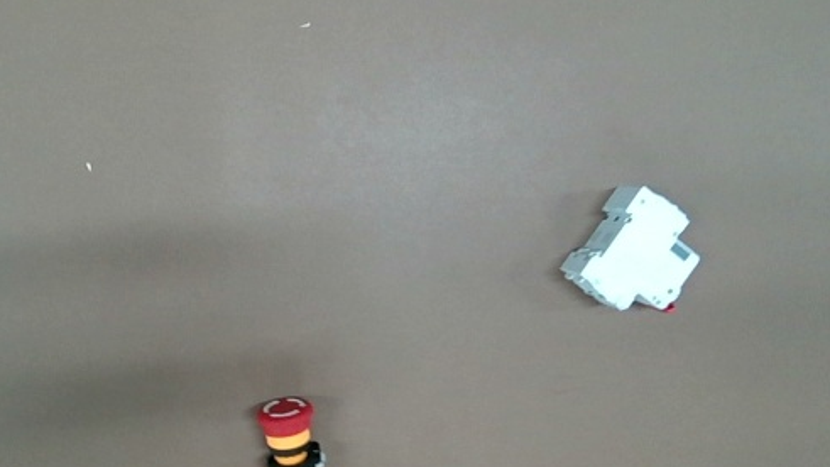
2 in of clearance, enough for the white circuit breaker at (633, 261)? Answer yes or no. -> no
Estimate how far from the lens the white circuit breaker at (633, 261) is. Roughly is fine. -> approx. 44 cm
